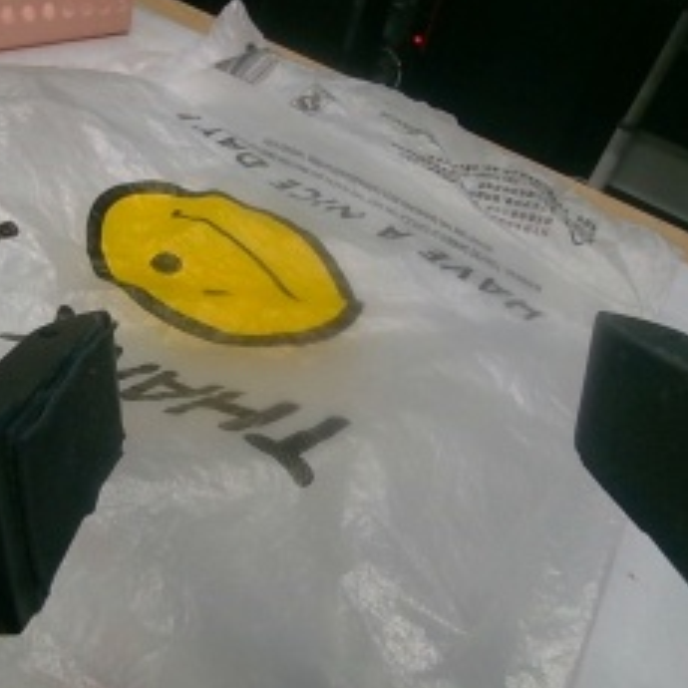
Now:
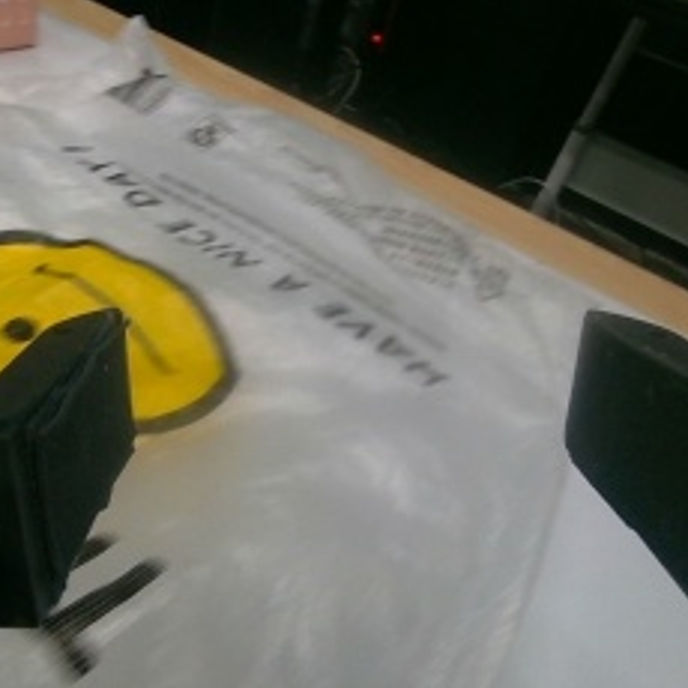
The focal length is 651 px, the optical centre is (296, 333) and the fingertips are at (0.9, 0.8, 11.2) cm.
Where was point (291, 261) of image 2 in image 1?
[393, 214]
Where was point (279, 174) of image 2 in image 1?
[380, 136]
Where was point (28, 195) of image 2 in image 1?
[157, 153]
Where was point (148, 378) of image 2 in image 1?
[284, 303]
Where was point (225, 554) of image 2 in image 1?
[355, 441]
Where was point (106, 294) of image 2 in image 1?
[234, 236]
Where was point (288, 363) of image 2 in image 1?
[400, 297]
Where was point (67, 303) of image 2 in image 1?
[201, 243]
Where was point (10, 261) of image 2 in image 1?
[150, 207]
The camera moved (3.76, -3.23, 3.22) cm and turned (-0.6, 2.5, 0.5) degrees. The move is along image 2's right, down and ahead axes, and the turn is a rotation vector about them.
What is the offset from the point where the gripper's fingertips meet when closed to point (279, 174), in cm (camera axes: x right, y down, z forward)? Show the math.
Same point in image 1: (380, 136)
Lens distortion: small
Without the rotation = (380, 136) rotated by (0.6, -2.5, -0.5) degrees = (350, 129)
Parallax in x = 350 - 279 = 71 px
Pixels from centre = 350 - 296 = 54 px
Depth = (focal length × move right - pixels from centre × move ahead) / parallax = (651 × 3.76 - 54 × 3.22) / 71 = (2447.76 - 173.88) / 71 = 2273.88 / 71 = 32.0 cm
Right of the camera = (x - centre x) × depth / focal length = (279 - 296) × 32.0 / 651 = -0.8 cm
Down from the camera = (y - centre y) × depth / focal length = (174 - 333) × 32.0 / 651 = -7.8 cm
From the fingertips = (right, down, depth) - fingertips = (-0.8, -7.8, 32.0) - (0.9, 0.8, 11.2) = (-1.7, -8.6, 20.8) cm
Between the fingers? no
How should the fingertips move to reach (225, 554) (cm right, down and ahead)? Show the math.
Same point in image 1: (355, 441)
Lens distortion: small
Without the rotation = (355, 441) rotated by (0.6, -2.5, -0.5) degrees = (327, 433)
Parallax in y = 433 - 554 = -121 px
Pixels from centre = 433 - 333 = 100 px
Depth = (focal length × move down - pixels from centre × move ahead) / parallax = (651 × (-3.23) - 100 × 3.22) / (-121) = (-2102.73 - 322) / (-121) = -2424.73 / (-121) = 20.0 cm
Right of the camera = (x - centre x) × depth / focal length = (225 - 296) × 20.0 / 651 = -2.2 cm
Down from the camera = (y - centre y) × depth / focal length = (554 - 333) × 20.0 / 651 = 6.8 cm
From the fingertips = (right, down, depth) - fingertips = (-2.2, 6.8, 20.0) - (0.9, 0.8, 11.2) = (-3.1, 6.0, 8.8) cm
Between the fingers? no
